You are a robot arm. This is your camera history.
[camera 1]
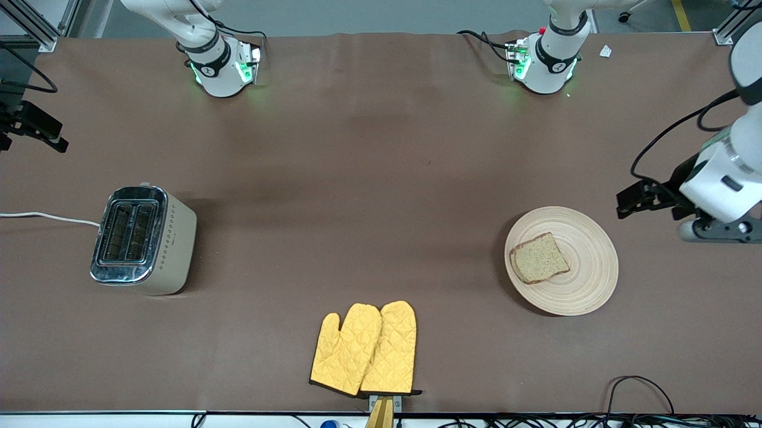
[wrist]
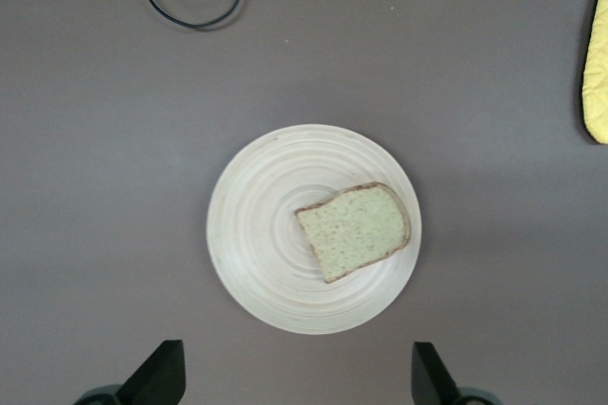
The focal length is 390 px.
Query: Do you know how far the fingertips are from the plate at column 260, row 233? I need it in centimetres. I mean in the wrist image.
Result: 41.5
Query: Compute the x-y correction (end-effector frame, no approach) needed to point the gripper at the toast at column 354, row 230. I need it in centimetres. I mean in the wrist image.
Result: 5.5 to the right / 1.1 up
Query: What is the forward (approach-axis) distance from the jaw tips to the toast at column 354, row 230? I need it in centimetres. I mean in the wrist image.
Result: 38.5
